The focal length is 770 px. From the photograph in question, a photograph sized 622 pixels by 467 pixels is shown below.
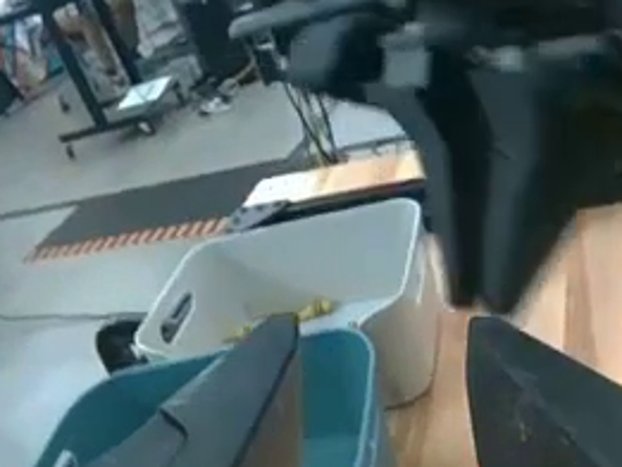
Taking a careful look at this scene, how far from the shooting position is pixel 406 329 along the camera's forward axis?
0.478 metres

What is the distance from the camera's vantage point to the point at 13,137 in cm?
534.1

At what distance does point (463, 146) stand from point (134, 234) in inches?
120.83

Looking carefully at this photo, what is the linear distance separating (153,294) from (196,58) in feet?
7.144

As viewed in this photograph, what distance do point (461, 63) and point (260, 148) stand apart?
3347mm

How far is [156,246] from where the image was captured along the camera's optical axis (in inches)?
119.99

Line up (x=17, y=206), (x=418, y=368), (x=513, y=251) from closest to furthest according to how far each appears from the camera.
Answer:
1. (x=513, y=251)
2. (x=418, y=368)
3. (x=17, y=206)

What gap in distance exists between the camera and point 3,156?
5106mm

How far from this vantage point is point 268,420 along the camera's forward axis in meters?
0.074

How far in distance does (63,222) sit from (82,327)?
106.8 centimetres

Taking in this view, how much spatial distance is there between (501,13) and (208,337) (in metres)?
0.434

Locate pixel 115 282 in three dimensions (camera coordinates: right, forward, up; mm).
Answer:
(-732, 2901, -182)

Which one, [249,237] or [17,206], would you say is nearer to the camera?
[249,237]

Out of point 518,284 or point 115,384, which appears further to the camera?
point 115,384

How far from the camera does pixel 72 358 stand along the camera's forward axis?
2517mm

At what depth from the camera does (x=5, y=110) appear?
5.700 meters

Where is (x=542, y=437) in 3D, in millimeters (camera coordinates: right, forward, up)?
(24, 79, -21)

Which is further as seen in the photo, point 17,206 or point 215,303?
point 17,206

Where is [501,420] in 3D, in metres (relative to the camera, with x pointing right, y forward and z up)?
(0.022, 0.091, -0.022)

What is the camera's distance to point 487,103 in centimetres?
23.0

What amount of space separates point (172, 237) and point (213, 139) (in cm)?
98.9

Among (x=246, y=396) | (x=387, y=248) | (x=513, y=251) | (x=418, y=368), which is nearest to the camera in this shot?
(x=246, y=396)

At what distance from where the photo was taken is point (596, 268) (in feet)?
1.798
